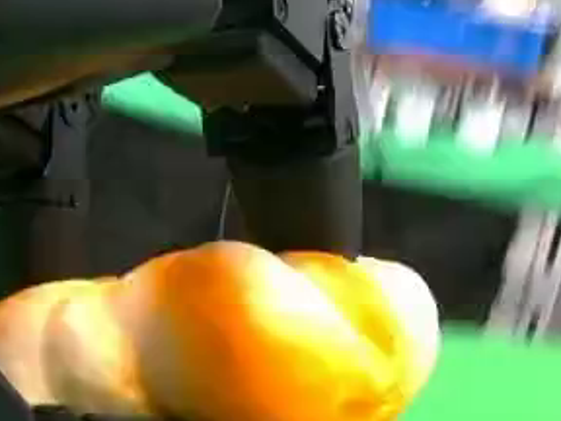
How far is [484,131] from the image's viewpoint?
3.358 feet

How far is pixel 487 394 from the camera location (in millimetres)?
404

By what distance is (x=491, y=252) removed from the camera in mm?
1013

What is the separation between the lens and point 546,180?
38.83 inches

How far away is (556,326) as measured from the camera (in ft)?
3.508

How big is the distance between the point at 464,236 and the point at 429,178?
9.7 centimetres

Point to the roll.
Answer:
[226,357]

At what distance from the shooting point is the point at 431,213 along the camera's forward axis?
994mm

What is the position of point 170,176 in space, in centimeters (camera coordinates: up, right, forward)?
(4.0, -12.9, 89.7)

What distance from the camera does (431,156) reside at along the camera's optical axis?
0.986m

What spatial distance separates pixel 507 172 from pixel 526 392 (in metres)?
0.608

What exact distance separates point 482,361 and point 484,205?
57.5cm

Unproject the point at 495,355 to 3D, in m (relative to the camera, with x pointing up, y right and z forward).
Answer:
(-0.088, 0.129, 0.464)

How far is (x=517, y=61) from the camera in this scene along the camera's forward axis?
1.027 m
